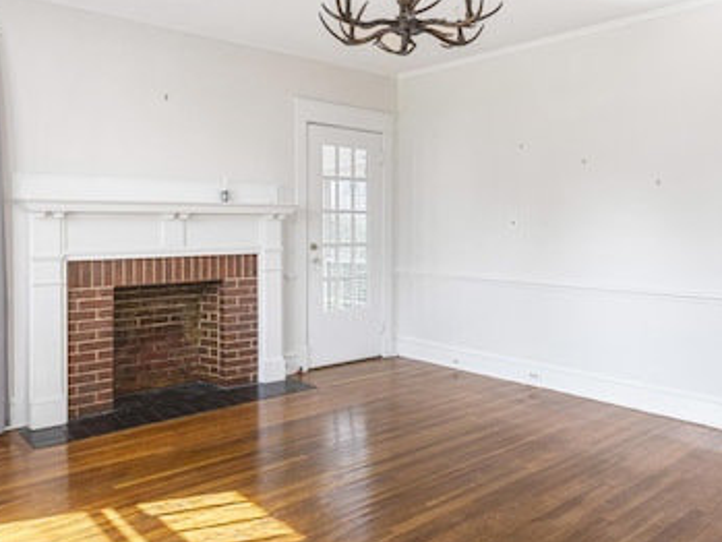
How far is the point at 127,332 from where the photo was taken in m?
5.15

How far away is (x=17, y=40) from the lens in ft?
14.0

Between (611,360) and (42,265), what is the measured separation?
3.92 m

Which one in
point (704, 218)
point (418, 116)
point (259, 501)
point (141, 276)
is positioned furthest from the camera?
point (418, 116)

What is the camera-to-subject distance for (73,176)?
4512mm

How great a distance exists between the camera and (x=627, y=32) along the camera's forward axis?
172 inches

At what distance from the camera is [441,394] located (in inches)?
197

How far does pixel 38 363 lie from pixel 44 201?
40.6 inches

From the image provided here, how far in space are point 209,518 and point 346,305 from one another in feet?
10.4

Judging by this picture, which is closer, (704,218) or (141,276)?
(704,218)

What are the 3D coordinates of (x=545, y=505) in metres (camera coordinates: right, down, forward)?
(0.87, 1.09, 3.04)

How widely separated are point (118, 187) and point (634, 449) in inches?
149

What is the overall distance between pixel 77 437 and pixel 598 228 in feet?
12.3

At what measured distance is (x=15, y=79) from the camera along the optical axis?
4268 millimetres

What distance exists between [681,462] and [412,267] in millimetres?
3207

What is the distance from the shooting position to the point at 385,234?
6.29 meters

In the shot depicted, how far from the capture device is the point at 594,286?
4.72 metres

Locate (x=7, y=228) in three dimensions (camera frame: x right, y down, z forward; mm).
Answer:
(-2200, -279, 4272)

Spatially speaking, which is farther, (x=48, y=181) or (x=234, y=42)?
(x=234, y=42)

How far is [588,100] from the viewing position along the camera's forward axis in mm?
4660

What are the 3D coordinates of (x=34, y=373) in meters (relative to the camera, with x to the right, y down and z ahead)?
(-2.05, 0.64, 4.37)

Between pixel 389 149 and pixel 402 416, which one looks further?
pixel 389 149

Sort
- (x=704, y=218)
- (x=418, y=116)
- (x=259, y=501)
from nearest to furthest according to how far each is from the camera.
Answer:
(x=259, y=501), (x=704, y=218), (x=418, y=116)
